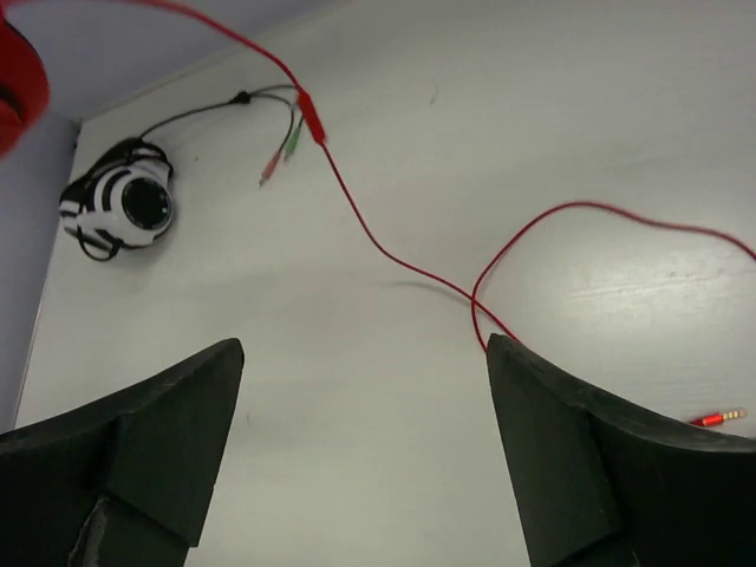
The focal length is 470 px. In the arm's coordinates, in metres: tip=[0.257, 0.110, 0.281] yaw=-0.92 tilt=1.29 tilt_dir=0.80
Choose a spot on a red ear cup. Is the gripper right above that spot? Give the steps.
Red ear cup: at (25, 89)
Spot straight below the gripper: (525, 420)
Gap right in the picture ≈ -0.110 m
Gap up in the picture ≈ 0.098 m
Picture right, in the arm's axes = (cos(yaw), sin(yaw)) = (cos(-0.92), sin(-0.92)) = (0.606, -0.796)
Picture up, in the arm's axes = (-sin(yaw), cos(yaw)) = (0.796, 0.606)
Move = gap right × picture right + gap up × picture up = -0.110 × (0.606, -0.796) + 0.098 × (0.796, 0.606) = (0.011, 0.147) m
New position = tip + move = (0.257, 0.110) + (0.011, 0.147) = (0.268, 0.257) m
Length of the move = √(0.011² + 0.147²) = 0.147 m
Lined up (within 0.02 m)? 0.147 ≥ 0.02, so no
